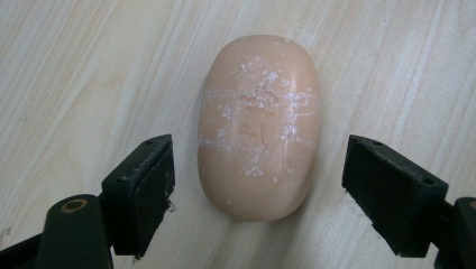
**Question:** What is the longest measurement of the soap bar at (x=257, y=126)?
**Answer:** 8.9cm end to end.

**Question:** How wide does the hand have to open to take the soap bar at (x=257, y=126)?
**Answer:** 5.7cm, roughly.

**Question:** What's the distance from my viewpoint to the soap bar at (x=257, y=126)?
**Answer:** Looks like 11.0cm.

